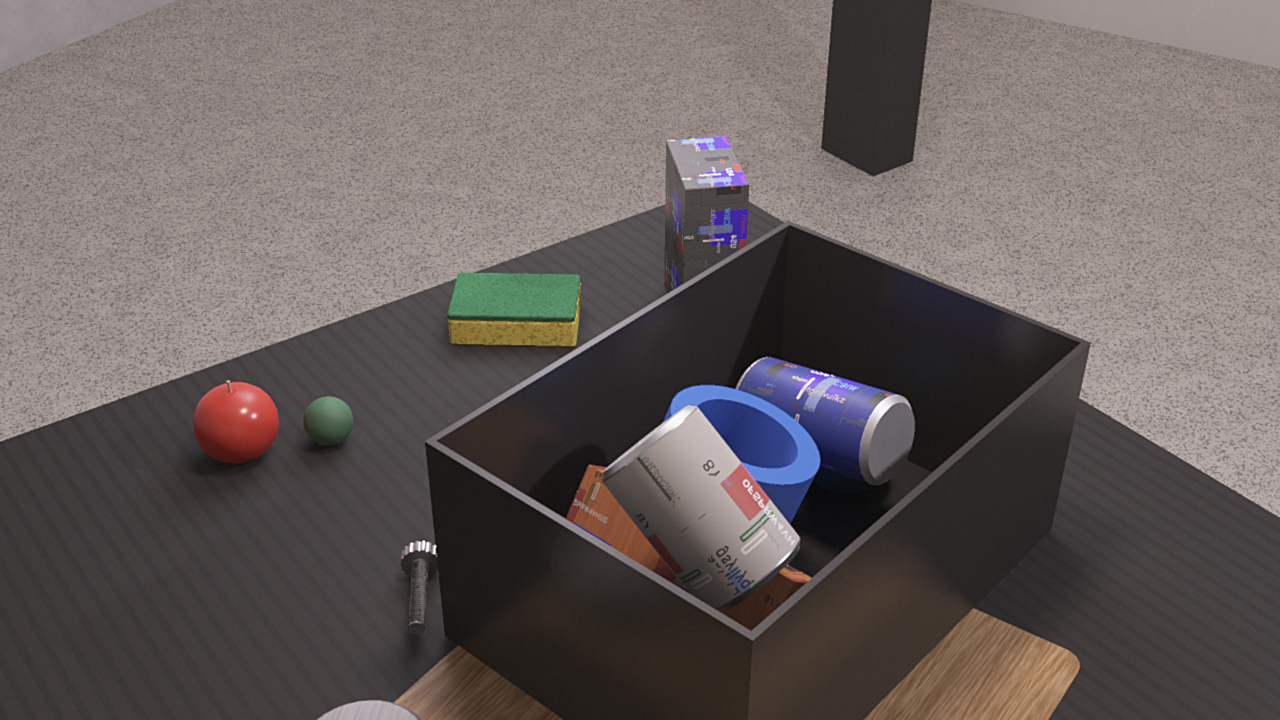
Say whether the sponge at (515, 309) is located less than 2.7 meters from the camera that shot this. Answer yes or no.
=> Yes
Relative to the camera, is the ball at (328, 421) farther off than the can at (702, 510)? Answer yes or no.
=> Yes
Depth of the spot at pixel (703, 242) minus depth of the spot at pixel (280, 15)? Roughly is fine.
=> -3.0 meters
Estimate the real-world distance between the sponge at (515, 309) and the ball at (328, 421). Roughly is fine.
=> 0.2 meters
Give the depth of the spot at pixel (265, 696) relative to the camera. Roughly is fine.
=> 1.0 meters
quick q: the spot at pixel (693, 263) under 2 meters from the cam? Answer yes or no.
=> Yes
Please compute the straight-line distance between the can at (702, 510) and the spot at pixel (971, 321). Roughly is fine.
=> 0.3 meters
